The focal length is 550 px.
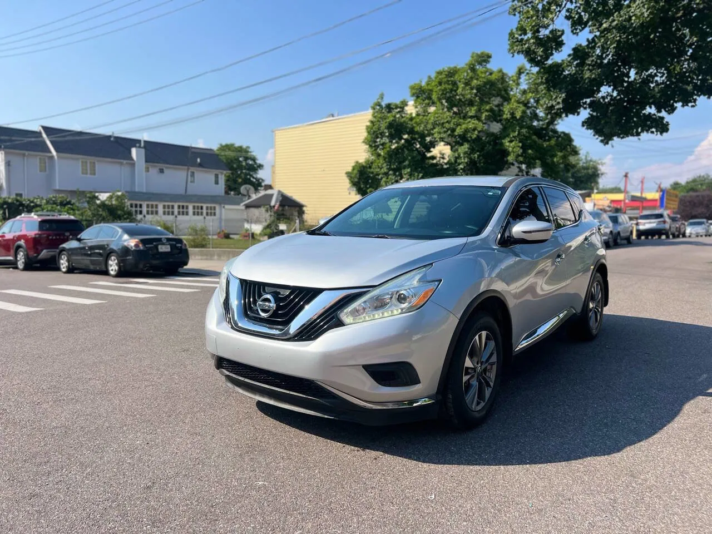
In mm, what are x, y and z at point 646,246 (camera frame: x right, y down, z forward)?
(14781, -1061, 28109)

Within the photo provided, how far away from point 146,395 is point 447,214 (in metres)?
2.91

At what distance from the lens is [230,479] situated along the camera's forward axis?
3.15 metres

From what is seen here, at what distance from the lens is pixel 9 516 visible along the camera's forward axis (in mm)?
2754

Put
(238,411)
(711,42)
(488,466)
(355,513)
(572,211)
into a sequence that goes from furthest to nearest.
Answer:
1. (711,42)
2. (572,211)
3. (238,411)
4. (488,466)
5. (355,513)

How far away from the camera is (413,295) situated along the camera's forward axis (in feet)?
10.9

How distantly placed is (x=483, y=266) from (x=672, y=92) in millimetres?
15793

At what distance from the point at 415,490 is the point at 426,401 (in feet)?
1.78

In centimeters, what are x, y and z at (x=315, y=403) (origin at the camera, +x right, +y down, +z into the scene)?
(-24, 81, 331)

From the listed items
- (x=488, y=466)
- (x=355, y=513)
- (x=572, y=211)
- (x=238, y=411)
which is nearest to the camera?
(x=355, y=513)

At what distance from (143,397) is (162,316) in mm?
3765

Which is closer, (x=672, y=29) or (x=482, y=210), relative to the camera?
(x=482, y=210)

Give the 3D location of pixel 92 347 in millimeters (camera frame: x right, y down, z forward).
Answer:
(-2964, 909, 6207)

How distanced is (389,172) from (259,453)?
2204 cm

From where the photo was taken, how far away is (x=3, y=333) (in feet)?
23.1

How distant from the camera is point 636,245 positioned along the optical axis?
94.9ft

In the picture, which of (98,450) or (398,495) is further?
(98,450)

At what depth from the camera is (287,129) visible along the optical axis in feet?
144

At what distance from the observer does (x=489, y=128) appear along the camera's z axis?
2484 centimetres

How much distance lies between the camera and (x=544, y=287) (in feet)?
15.9

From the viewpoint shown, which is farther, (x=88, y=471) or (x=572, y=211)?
(x=572, y=211)

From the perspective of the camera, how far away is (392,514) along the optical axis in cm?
279

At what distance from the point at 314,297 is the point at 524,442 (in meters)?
1.70
